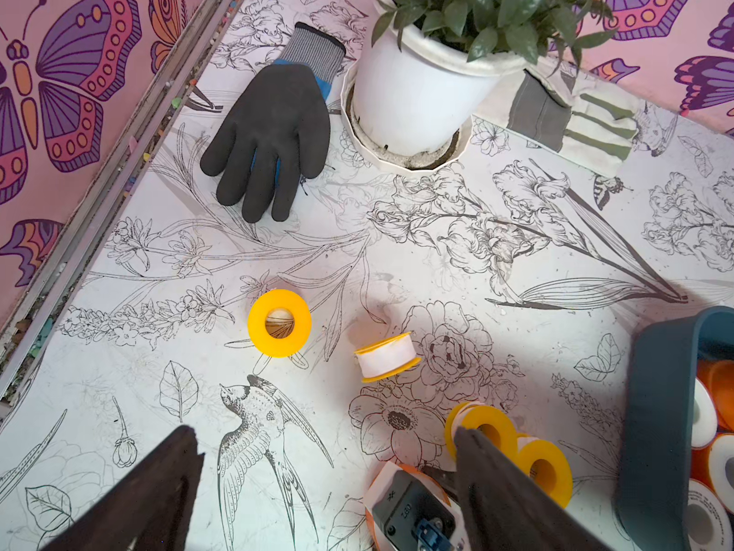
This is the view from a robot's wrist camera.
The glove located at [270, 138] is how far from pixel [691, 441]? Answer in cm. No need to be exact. 47
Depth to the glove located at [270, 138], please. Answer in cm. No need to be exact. 32
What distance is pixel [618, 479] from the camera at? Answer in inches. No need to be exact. 14
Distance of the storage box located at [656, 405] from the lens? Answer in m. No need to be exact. 0.34
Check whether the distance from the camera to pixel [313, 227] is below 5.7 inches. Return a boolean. false
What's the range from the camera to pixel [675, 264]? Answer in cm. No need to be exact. 45
